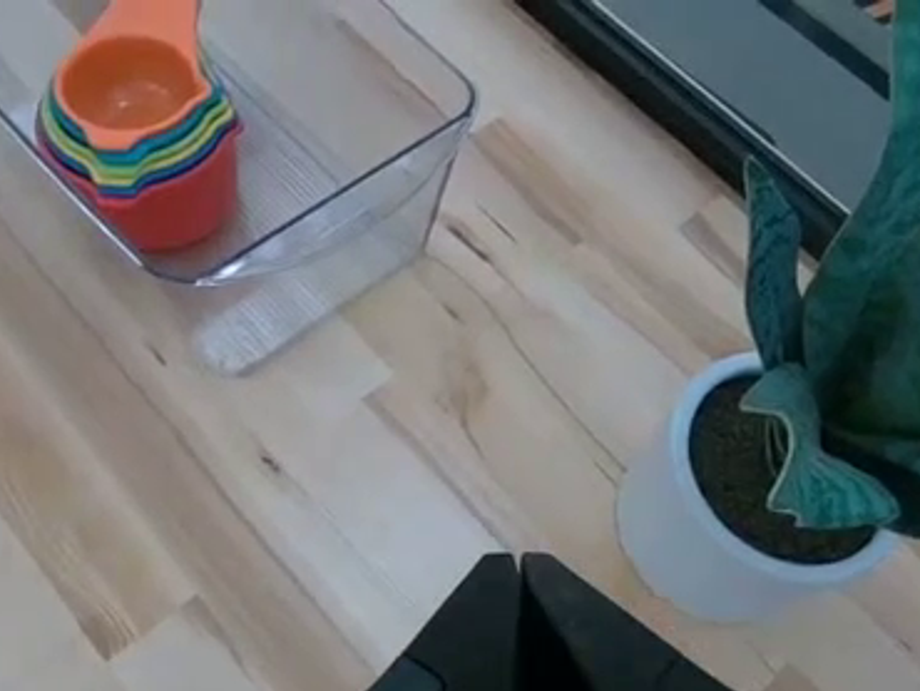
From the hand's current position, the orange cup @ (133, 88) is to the left.
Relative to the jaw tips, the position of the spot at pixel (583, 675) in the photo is lower.
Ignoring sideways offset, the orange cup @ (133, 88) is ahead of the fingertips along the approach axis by 11.6 in.
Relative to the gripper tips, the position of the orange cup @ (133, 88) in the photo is higher.
